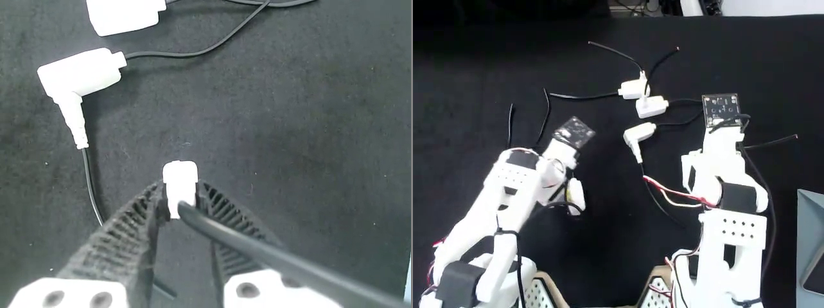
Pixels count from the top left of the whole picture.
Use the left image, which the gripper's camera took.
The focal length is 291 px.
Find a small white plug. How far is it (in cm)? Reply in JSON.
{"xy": [180, 175], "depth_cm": 12.6}
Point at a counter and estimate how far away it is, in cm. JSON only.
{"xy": [289, 128], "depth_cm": 22.7}
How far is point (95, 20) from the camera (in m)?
0.211
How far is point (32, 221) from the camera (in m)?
0.202
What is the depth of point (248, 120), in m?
0.225
